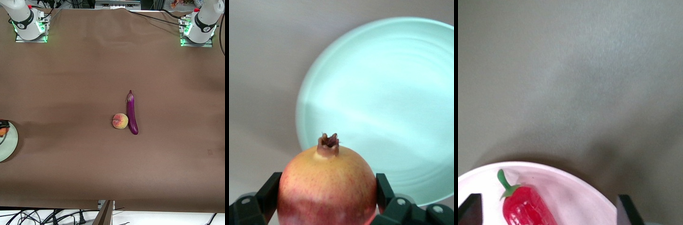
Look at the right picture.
spatial distance the chili at pixel <532, 221> to the pink plate at pixel <589, 197>: 1.9 in
the pink plate at pixel <589, 197> depth from viewpoint: 7.4 in
lens-to-point at <625, 48> distance: 7.5 in
Euclidean the point at <536, 212>–the point at <672, 224>: 4.4 in
the chili at pixel <532, 221> depth value: 7.2 in
Distance (the point at <576, 34>, the point at <625, 48>): 1.6 in
range the point at <475, 158> to the point at <623, 139>: 5.3 in
depth to the point at <623, 139>: 7.7 in
